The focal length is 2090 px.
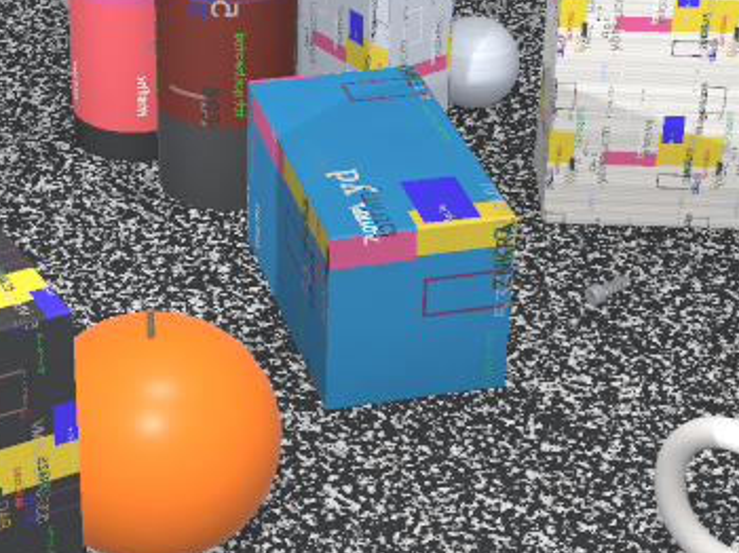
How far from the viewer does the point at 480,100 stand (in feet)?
3.165

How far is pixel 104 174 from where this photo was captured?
0.916 metres

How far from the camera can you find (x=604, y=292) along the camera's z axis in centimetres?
83.6

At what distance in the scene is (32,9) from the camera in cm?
106.1

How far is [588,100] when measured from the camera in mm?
859

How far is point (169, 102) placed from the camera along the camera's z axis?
876 mm

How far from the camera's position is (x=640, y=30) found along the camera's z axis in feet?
2.765

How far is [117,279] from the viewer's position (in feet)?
2.760

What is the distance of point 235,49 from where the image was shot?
0.852 metres
